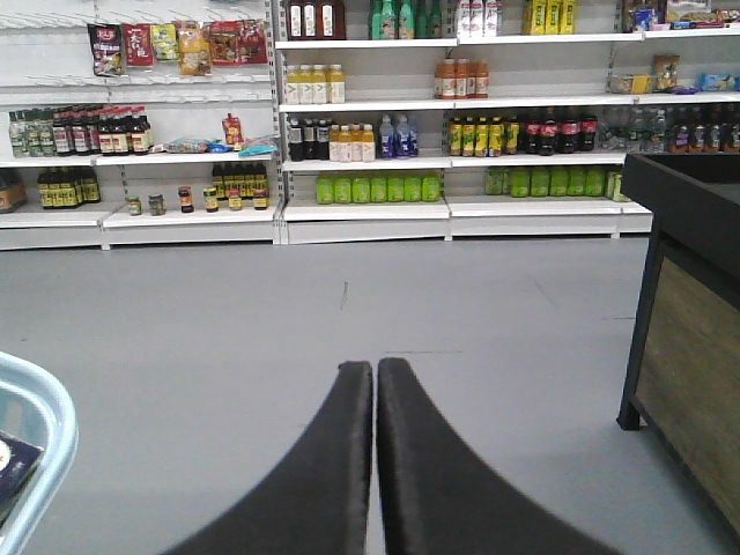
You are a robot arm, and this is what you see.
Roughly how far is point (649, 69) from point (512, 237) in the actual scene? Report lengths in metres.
1.119 metres
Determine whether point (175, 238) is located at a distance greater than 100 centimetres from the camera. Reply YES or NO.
YES
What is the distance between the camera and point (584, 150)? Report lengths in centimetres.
297.4 centimetres
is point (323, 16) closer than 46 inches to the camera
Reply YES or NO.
NO
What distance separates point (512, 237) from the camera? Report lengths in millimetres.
3043 millimetres
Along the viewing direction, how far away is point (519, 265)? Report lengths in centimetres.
272.2 centimetres
